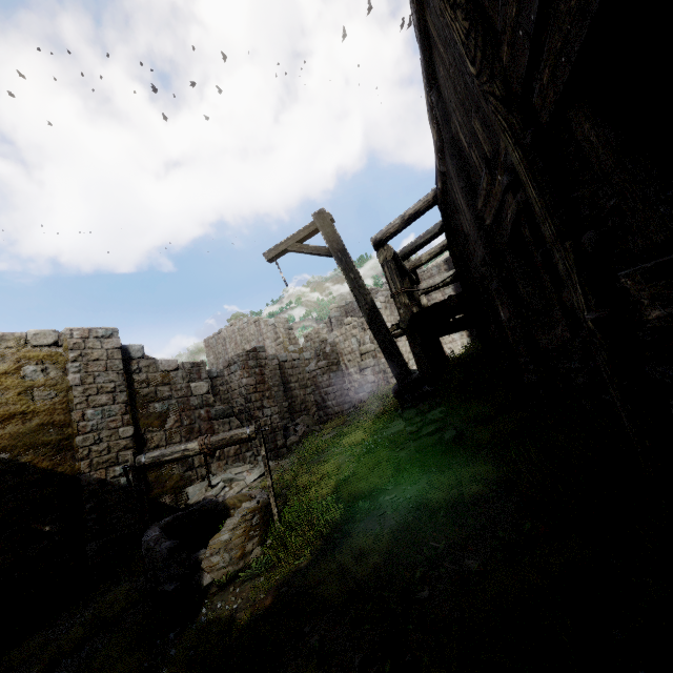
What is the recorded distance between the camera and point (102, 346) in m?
9.89

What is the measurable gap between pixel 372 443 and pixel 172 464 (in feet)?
22.4

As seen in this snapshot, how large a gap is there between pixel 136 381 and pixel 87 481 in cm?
297

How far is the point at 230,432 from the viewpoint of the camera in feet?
19.4

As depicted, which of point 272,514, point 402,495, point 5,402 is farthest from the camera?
point 5,402

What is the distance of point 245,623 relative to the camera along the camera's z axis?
336cm

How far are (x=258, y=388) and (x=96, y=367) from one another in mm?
5465

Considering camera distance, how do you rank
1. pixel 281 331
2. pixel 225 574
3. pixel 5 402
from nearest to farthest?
1. pixel 225 574
2. pixel 5 402
3. pixel 281 331

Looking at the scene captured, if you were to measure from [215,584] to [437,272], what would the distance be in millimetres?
23077

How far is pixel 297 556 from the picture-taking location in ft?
14.0

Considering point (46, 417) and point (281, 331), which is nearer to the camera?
point (46, 417)

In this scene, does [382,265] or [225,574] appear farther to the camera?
[382,265]

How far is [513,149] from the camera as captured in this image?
96.9 inches

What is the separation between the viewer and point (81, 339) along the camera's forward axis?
956 cm

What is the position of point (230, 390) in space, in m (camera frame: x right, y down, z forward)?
(-4.30, 2.21, 13.70)

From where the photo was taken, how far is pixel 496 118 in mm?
2539

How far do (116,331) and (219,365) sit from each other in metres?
24.2

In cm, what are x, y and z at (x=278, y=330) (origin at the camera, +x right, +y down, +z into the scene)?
(-482, -48, 2777)

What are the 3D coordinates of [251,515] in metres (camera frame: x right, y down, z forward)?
(-1.29, 2.73, 5.12)

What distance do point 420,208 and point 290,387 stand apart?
14709 millimetres

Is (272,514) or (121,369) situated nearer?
(272,514)

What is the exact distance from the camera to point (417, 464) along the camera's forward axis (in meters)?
5.10

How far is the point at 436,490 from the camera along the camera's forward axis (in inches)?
151
